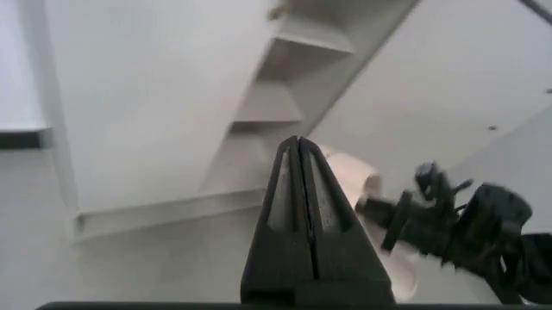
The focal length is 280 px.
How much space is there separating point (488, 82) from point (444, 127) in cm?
8.2

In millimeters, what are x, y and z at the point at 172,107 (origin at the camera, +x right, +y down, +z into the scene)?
(-123, -61, 339)

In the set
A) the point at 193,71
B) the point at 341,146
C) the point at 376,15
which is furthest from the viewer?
the point at 341,146

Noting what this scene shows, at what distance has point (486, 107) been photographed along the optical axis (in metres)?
0.398

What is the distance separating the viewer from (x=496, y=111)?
39.7 cm

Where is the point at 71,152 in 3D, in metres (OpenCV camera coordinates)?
(-0.227, -0.005, 0.312)

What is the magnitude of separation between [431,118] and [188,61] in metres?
0.363

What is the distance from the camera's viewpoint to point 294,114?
55.0cm

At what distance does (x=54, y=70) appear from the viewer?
0.244m

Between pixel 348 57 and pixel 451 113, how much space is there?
0.581ft

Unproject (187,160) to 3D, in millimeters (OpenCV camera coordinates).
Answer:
(-130, 4, 424)

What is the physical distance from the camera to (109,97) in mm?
289

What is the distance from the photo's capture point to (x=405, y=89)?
1.414 ft

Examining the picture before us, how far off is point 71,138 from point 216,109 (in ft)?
0.549

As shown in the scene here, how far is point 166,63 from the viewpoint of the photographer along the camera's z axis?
0.963 ft

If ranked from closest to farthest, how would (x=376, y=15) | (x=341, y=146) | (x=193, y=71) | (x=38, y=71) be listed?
(x=38, y=71) < (x=193, y=71) < (x=376, y=15) < (x=341, y=146)

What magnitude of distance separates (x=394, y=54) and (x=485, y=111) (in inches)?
6.03

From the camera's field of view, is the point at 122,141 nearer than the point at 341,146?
Yes

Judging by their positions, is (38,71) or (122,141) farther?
(122,141)

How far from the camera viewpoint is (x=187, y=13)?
0.268 metres

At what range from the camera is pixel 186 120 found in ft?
1.205

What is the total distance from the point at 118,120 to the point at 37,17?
120 millimetres
